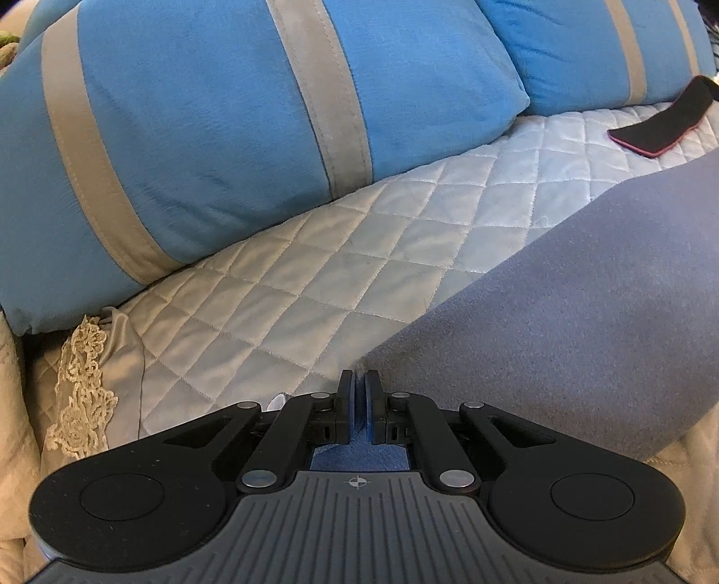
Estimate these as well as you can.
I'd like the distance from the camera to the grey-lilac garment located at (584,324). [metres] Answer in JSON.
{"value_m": 0.124}

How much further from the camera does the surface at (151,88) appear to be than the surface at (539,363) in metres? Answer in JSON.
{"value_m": 0.066}

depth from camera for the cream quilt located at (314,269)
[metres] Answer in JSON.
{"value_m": 0.233}

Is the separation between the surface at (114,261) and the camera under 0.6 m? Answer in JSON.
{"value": true}

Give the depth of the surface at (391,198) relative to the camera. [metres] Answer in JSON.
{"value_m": 0.260}

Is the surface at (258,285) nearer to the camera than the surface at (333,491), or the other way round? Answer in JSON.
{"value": "surface at (333,491)"}

